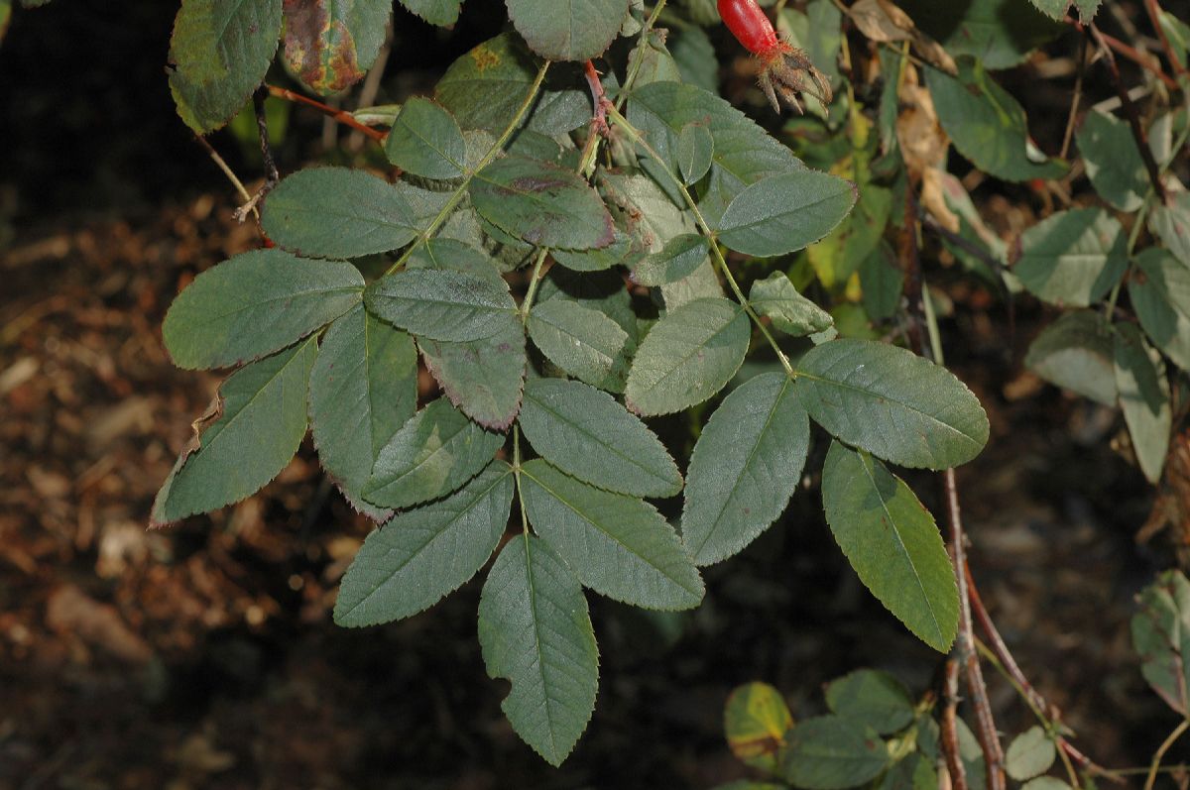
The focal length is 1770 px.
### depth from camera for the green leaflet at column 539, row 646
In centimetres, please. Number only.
27.0

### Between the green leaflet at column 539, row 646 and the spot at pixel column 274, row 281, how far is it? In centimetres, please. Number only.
6.9

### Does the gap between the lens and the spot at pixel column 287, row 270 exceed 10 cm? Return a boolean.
true

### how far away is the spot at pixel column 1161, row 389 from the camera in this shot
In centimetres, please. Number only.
35.0

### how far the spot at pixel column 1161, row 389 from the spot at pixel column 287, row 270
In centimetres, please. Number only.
17.9

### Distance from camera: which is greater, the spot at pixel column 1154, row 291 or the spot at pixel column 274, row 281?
spot at pixel column 1154, row 291

